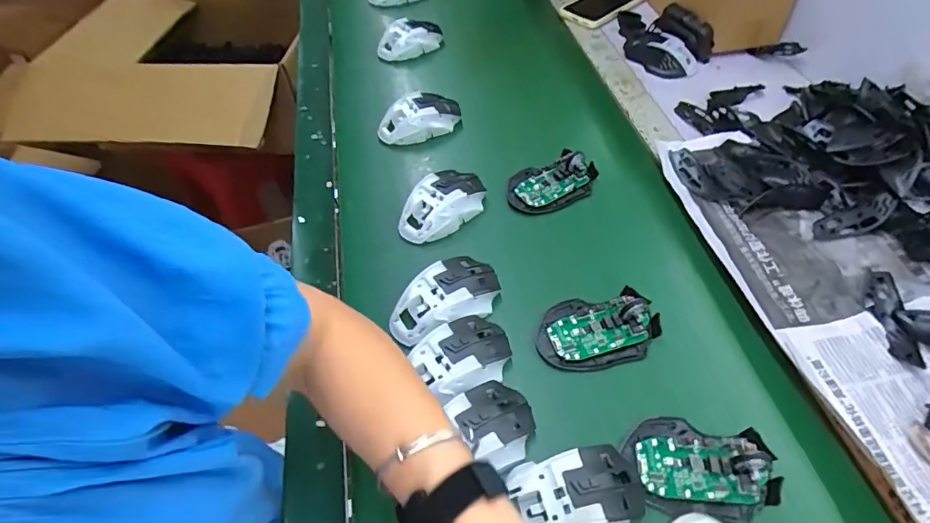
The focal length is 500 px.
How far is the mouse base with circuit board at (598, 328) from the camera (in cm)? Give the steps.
Edge pixels: (535, 347), (660, 317)
Physical size ~ 12.1 cm
Size in the image = sqrt((660 - 535)**2 + (347 - 317)**2) = 129 px
Distance from the camera = focal length * physical size / size in the image = 500 * 12.1 / 129 = 46.9 cm
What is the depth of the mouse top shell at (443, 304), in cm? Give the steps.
Edge pixels: (388, 322), (497, 276)
Physical size ~ 11.6 cm
Size in the image = sqrt((497 - 388)**2 + (322 - 276)**2) = 118 px
Distance from the camera = focal length * physical size / size in the image = 500 * 11.6 / 118 = 49.2 cm
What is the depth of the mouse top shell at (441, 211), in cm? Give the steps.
Edge pixels: (399, 233), (478, 176)
Physical size ~ 11.4 cm
Size in the image = sqrt((478 - 399)**2 + (233 - 176)**2) = 97 px
Distance from the camera = focal length * physical size / size in the image = 500 * 11.4 / 97 = 58.8 cm
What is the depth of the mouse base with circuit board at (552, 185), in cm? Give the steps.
Edge pixels: (508, 204), (594, 162)
Physical size ~ 11.5 cm
Size in the image = sqrt((594 - 508)**2 + (204 - 162)**2) = 96 px
Distance from the camera = focal length * physical size / size in the image = 500 * 11.5 / 96 = 59.9 cm
